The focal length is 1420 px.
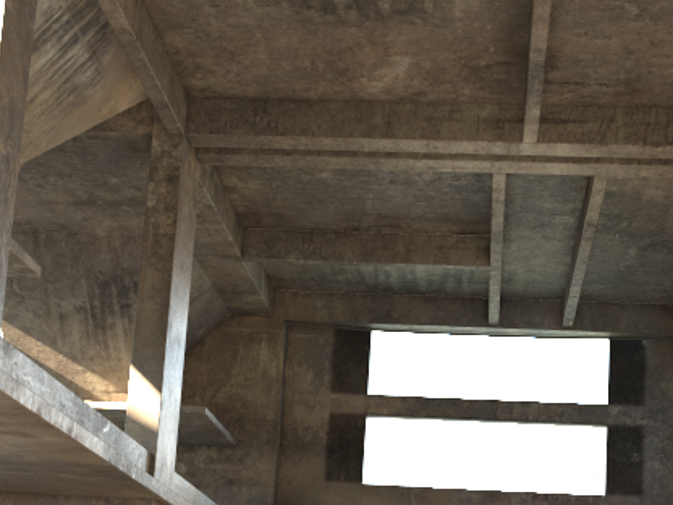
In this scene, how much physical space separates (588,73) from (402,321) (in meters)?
10.5

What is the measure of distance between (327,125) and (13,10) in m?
7.61

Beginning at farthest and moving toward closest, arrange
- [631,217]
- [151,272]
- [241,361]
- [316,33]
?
[241,361], [631,217], [151,272], [316,33]

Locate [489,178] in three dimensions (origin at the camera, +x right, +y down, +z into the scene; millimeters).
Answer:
(2324, -1092, 21850)

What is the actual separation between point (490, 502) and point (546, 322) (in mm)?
3654

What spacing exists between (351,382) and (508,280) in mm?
3771

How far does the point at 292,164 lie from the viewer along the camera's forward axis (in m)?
20.3

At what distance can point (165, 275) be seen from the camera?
1894 centimetres

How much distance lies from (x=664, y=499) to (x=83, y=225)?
1198 cm

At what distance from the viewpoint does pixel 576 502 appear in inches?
1055

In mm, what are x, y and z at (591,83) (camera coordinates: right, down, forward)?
(3249, -2124, 18455)

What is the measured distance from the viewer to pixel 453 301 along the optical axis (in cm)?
2794

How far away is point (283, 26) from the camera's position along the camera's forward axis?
17.6m

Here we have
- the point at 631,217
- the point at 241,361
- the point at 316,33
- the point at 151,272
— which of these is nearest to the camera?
the point at 316,33

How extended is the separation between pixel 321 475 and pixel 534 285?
18.1 ft

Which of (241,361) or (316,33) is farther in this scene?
(241,361)

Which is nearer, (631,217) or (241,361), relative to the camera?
(631,217)

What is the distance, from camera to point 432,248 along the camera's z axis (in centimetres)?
2438

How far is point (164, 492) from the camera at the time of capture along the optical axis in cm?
1798

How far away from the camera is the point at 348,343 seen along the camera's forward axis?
92.6ft

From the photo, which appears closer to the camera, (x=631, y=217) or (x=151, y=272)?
(x=151, y=272)

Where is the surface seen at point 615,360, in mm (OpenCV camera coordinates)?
(5443, 2101, 27593)

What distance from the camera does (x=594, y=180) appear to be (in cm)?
2015
